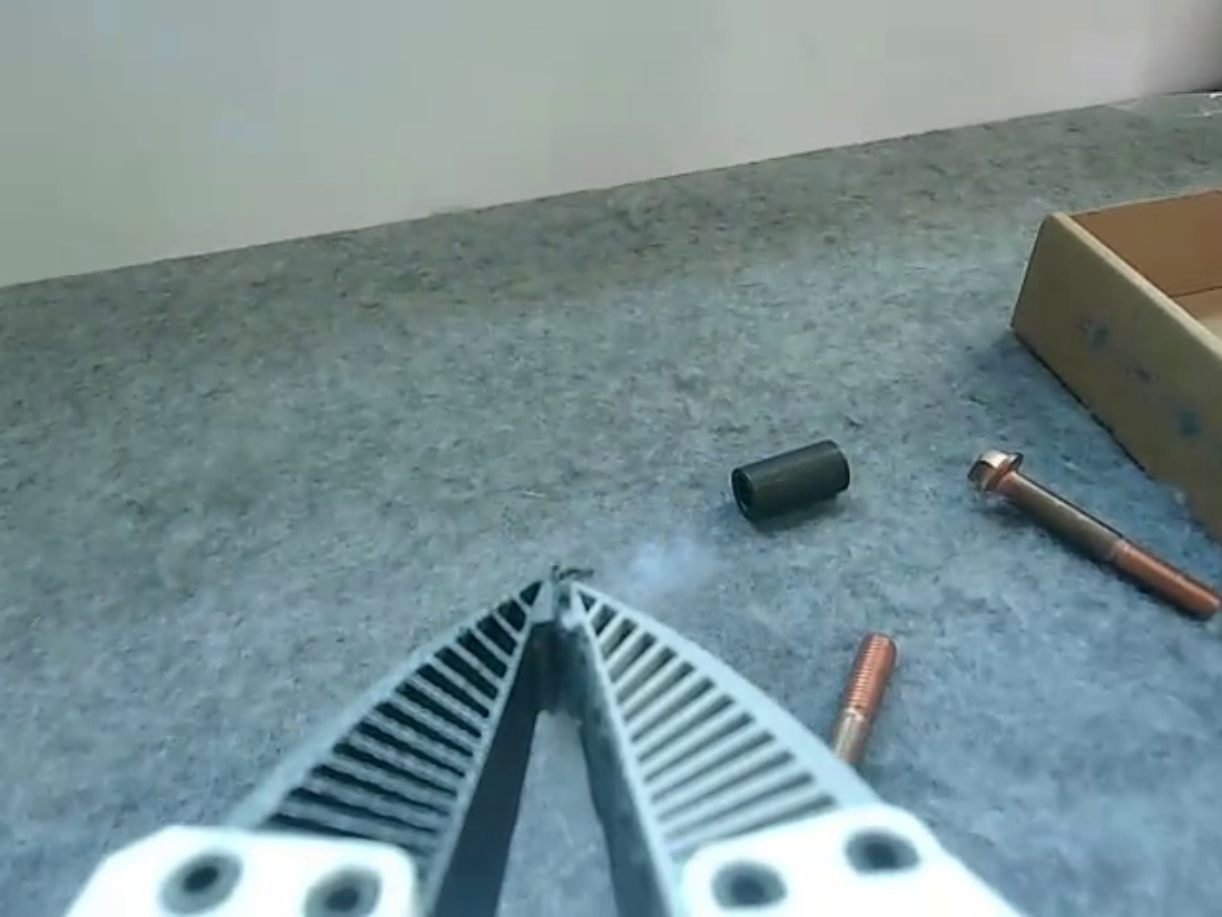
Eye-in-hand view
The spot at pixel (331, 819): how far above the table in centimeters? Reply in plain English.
Its height is 12.7 cm.
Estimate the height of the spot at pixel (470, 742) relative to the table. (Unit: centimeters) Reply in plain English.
It's 12.0 cm up.
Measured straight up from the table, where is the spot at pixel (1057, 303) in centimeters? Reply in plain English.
Its height is 2.5 cm.
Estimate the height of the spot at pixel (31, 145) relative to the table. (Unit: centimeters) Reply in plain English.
Its height is 6.3 cm.
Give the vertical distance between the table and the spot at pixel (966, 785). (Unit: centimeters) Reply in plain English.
It's 0.0 cm up.
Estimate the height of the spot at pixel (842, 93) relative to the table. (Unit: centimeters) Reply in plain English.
Its height is 2.9 cm.
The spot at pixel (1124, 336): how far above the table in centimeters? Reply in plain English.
It's 3.4 cm up.
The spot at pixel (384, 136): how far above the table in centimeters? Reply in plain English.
Its height is 4.3 cm.
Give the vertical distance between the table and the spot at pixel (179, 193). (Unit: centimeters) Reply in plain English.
It's 3.1 cm up.
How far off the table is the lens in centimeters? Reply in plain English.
It's 20.9 cm up.
